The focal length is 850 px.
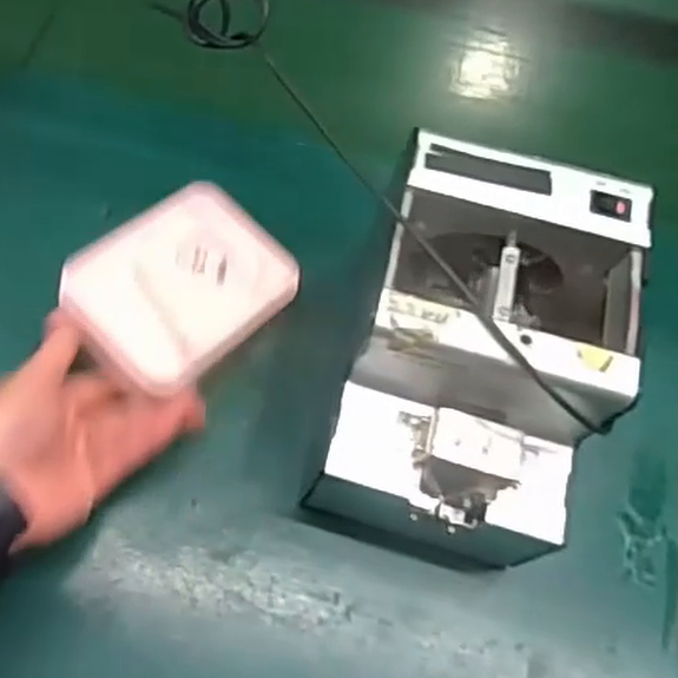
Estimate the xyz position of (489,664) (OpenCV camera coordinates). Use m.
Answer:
(0.078, 0.179, 0.502)

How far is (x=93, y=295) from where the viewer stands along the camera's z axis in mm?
479

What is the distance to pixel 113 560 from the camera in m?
0.481

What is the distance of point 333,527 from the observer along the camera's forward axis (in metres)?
0.520

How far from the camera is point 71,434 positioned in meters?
0.469

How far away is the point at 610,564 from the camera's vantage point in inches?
21.22

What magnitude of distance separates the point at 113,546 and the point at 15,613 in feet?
0.214

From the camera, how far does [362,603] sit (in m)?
0.499

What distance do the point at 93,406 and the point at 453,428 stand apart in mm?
205

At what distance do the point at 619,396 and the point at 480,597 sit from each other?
16.3 centimetres

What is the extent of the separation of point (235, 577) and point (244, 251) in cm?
19.4

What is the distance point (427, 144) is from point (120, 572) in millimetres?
293

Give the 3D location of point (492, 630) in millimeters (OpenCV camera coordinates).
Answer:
(81, 163, 511)

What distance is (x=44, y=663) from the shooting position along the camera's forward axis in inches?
18.09

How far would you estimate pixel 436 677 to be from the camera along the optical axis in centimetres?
49.3

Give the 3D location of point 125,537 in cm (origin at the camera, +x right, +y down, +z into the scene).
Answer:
(-12.7, 11.5, 48.6)

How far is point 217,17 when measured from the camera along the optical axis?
0.474 m

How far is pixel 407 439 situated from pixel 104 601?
19.5cm
